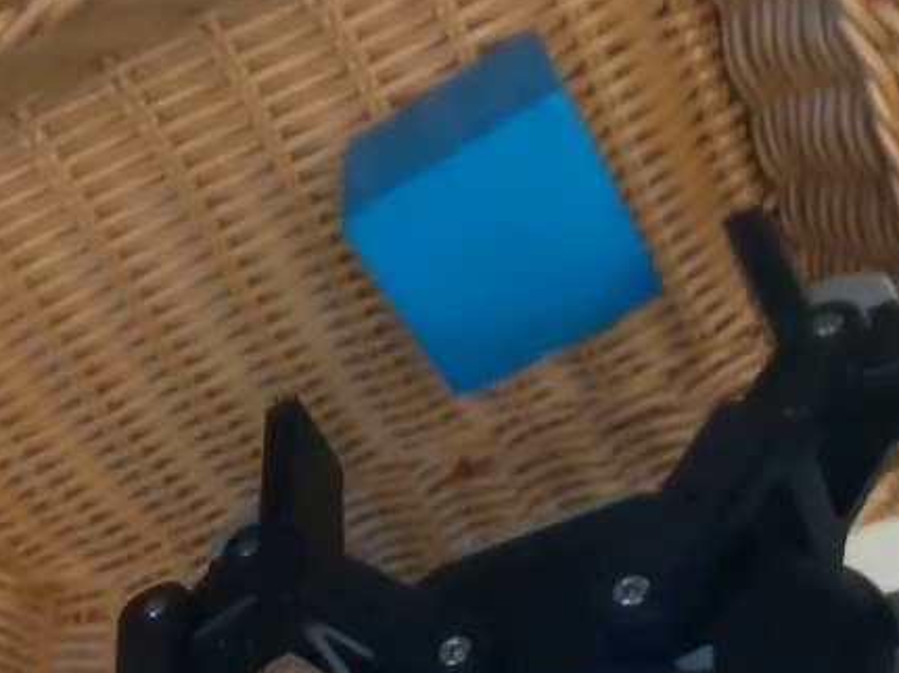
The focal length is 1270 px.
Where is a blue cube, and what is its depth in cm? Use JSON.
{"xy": [498, 216], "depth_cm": 25.2}
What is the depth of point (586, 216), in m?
0.251
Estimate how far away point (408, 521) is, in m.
0.352
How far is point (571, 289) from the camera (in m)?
0.261
